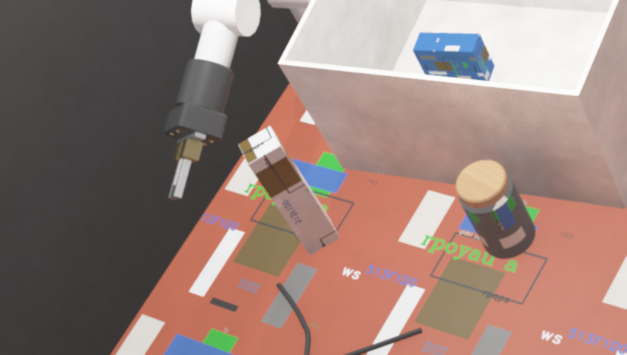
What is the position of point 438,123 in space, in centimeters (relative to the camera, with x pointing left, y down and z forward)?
(-15.0, -6.6, 199.4)

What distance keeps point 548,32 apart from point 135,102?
2.156ft

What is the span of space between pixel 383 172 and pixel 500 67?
212mm

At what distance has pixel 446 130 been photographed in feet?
6.562

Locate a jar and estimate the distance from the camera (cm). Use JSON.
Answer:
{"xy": [495, 209], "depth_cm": 192.2}

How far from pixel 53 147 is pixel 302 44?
0.493m

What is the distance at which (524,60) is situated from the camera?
217.9cm

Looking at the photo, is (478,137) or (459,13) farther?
(459,13)

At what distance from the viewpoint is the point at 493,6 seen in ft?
7.414

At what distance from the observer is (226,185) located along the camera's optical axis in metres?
2.255

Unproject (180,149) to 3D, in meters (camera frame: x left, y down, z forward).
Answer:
(0.162, -0.034, 2.014)

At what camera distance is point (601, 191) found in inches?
77.55

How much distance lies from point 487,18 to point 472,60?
5.00 inches

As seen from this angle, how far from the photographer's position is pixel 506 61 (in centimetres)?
219.0

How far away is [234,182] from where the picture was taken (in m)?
2.252

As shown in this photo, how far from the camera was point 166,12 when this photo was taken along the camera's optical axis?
250.2 centimetres

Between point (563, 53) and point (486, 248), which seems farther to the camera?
point (563, 53)

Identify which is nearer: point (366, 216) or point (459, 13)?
point (366, 216)
